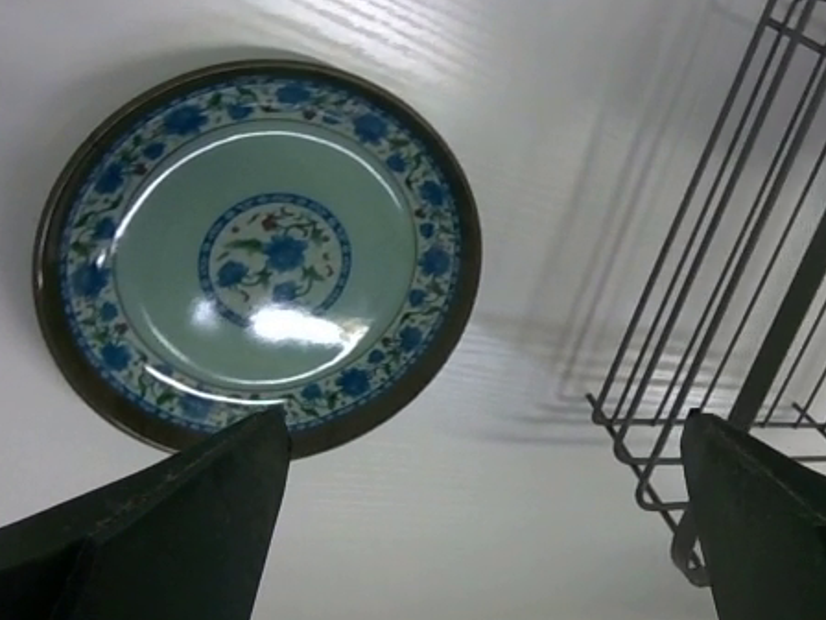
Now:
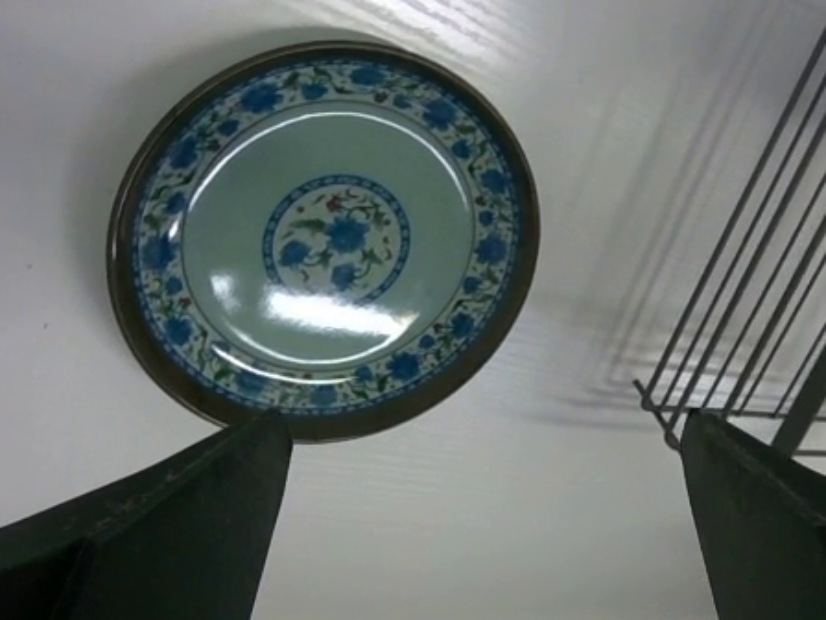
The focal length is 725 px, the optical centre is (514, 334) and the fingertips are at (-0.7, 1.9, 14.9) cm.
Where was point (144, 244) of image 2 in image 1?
[73, 271]
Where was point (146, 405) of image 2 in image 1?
[87, 434]
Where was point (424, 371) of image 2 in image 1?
[375, 386]
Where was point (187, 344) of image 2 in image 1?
[126, 369]
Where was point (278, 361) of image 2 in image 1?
[224, 383]
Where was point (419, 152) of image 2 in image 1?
[352, 167]
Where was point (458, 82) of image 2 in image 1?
[385, 95]
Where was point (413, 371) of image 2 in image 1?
[364, 387]
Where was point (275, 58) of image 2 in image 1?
[198, 78]
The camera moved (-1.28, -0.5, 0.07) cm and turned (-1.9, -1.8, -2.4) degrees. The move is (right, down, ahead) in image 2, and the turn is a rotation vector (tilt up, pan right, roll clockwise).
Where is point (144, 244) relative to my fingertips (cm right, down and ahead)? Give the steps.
Match in image 1: (73, 271)
Lens distortion: small
With the camera's turn undone = (73, 271) rotated by (1.9, 1.8, 2.4) degrees = (105, 230)
Disparity in x = 105 − 144 = -39 px
Pixels from centre = 105 − 514 = -409 px
Depth = (focal length × move right − pixels from centre × move ahead) ÷ disparity = (725 × (-1.28) − (-409) × 0.07) ÷ (-39) = (-928 − (-28.63)) ÷ (-39) = -899.37 ÷ (-39) = 23.1 cm
Right of the camera = (x − centre x) × depth ÷ focal length = (144 − 514) × 23.1 ÷ 725 = -11.8 cm
Down from the camera = (y − centre y) × depth ÷ focal length = (244 − 334) × 23.1 ÷ 725 = -2.9 cm
Offset = (right, down, depth) − fingertips = (-11.8, -2.9, 23.1) − (-0.7, 1.9, 14.9) = (-11.1, -4.8, 8.2) cm
Between the fingers? no
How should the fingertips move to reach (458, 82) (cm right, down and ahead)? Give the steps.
Match in image 1: (385, 95)
Lens distortion: small
With the camera's turn undone = (385, 95) rotated by (1.9, 1.8, 2.4) degrees = (418, 65)
Disparity in x = 418 − 458 = -40 px
Pixels from centre = 418 − 514 = -96 px
Depth = (focal length × move right − pixels from centre × move ahead) ÷ disparity = (725 × (-1.28) − (-96) × 0.07) ÷ (-40) = (-928 − (-6.72)) ÷ (-40) = -921.28 ÷ (-40) = 23.0 cm
Right of the camera = (x − centre x) × depth ÷ focal length = (458 − 514) × 23.0 ÷ 725 = -1.8 cm
Down from the camera = (y − centre y) × depth ÷ focal length = (82 − 334) × 23.0 ÷ 725 = -8.0 cm
Offset = (right, down, depth) − fingertips = (-1.8, -8.0, 23.0) − (-0.7, 1.9, 14.9) = (-1.1, -9.9, 8.1) cm
Between the fingers? no
